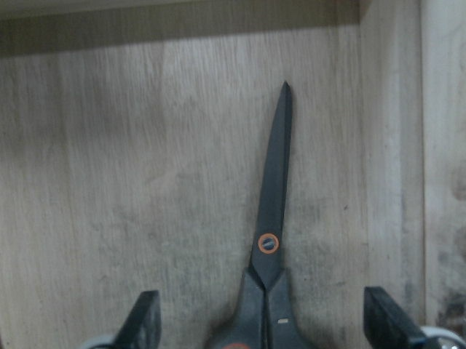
The blade at x=266, y=254: how long?
=> 91 mm
Estimate the blade at x=266, y=254's real width, not how big it looks in the image.
=> 12 mm
From the blade at x=266, y=254, how far is the scissors at x=263, y=323?
=> 37 mm
